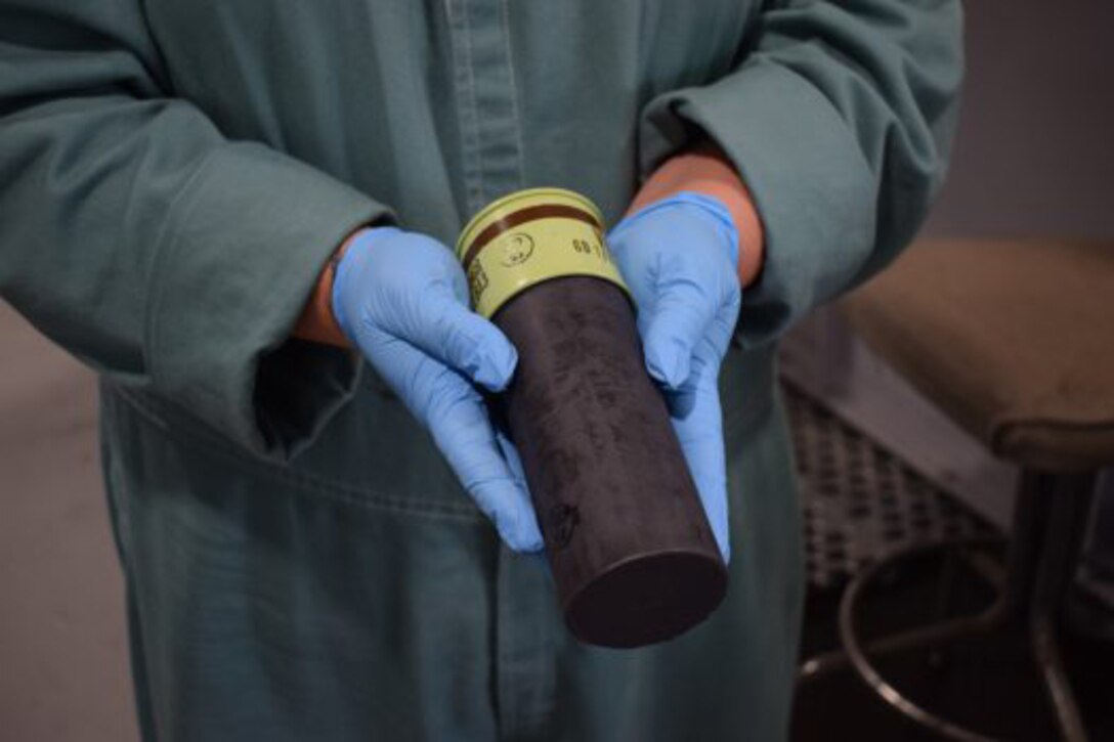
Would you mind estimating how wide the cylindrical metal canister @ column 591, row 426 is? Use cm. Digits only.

7.1

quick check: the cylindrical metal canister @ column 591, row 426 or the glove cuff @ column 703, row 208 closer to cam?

cylindrical metal canister

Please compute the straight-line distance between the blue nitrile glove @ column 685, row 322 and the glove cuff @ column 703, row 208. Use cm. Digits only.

9.4

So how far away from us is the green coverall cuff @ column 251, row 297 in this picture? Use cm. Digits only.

88.1

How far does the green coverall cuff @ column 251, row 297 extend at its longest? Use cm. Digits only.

15.4

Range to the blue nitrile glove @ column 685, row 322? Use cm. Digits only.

85.8

